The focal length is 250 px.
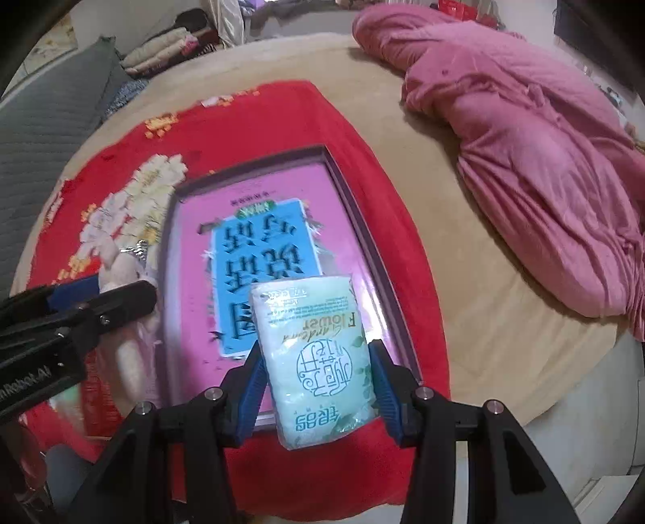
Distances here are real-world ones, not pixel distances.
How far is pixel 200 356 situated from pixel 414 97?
0.525m

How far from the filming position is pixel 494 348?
20.6 cm

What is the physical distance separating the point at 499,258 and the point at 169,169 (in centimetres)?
53.5

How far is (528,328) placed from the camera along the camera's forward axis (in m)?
0.209

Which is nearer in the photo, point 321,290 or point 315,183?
point 321,290

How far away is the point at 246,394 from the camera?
7.8 cm

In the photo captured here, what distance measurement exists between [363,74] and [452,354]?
744 millimetres

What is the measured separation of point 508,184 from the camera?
0.215 meters

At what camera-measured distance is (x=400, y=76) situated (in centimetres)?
51.9

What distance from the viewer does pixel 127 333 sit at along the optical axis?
0.099m

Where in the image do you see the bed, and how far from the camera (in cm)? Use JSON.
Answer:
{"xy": [464, 282], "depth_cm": 23.8}

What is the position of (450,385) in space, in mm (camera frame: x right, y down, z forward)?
(124, 98, 196)

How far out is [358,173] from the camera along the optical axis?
30.0 cm

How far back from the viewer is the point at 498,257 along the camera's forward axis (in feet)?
0.812

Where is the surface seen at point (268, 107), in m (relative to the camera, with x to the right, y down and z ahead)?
(-0.107, -0.361, 0.411)

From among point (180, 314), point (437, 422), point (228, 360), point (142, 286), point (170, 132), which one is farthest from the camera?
point (170, 132)

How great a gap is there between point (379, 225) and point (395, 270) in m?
0.057

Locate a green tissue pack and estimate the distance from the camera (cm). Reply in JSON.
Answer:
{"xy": [319, 363], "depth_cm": 9.9}

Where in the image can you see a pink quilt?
(544, 161)

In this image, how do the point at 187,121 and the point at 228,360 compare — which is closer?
the point at 228,360
